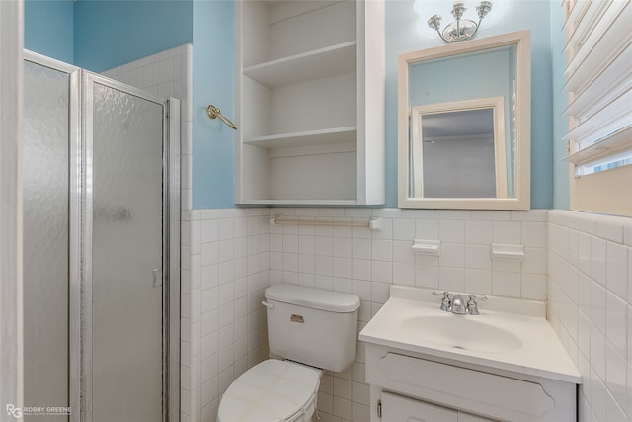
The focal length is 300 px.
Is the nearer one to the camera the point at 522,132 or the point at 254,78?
the point at 522,132

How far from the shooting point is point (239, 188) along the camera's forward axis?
4.99 feet

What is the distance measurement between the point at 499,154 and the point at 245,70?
48.6 inches

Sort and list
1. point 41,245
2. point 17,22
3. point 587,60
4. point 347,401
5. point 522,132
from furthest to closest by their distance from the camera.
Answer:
point 347,401
point 522,132
point 41,245
point 587,60
point 17,22

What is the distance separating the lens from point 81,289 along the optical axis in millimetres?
1016

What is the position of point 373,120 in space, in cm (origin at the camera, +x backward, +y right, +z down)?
(-136, 26, -41)

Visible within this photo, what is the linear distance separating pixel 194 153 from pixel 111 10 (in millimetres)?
959

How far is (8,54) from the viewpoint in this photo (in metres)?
0.23

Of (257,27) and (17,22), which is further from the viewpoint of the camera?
(257,27)

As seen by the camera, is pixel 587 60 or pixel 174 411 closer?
pixel 587 60

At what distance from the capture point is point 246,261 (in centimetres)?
160

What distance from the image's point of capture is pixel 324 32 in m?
1.58

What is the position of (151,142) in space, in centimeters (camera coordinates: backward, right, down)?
(-124, -67, -28)

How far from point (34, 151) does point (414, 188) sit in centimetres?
138

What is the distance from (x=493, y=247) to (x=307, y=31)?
55.3 inches

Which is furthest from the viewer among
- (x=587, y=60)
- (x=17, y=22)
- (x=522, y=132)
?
(x=522, y=132)

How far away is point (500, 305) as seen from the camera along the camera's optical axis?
1270 mm

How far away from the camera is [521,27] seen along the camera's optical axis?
1.24m

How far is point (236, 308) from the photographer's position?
153 centimetres

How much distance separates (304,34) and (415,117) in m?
0.77

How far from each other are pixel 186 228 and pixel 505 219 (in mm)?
1335

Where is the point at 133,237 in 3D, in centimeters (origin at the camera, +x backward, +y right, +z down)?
(-119, -71, 10)

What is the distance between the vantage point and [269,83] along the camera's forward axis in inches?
65.8
